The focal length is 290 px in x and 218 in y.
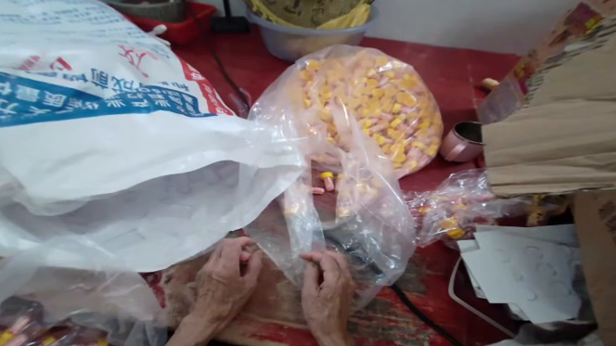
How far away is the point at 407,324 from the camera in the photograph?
363mm

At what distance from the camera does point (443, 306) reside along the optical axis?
1.264 ft

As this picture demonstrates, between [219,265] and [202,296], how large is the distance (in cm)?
5.8

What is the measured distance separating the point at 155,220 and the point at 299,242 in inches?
9.63

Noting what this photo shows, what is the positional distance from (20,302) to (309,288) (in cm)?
43.3

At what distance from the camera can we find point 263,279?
1.294 ft

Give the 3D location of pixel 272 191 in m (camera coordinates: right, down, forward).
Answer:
(-0.059, 0.043, 0.470)

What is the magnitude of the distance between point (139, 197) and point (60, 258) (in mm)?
191

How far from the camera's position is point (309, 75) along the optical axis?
0.684 metres

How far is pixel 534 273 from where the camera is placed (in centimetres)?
38.0

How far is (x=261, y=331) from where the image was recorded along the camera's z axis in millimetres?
338

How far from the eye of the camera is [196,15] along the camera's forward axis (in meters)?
0.921

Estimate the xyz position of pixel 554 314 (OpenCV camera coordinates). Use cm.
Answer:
(30.3, 23.2, 34.1)

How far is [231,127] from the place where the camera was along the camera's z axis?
436 millimetres

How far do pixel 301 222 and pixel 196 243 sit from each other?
168 mm

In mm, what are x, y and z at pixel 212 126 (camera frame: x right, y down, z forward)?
(-139, -85, 425)

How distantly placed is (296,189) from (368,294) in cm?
23.7

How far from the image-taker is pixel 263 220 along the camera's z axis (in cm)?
47.6
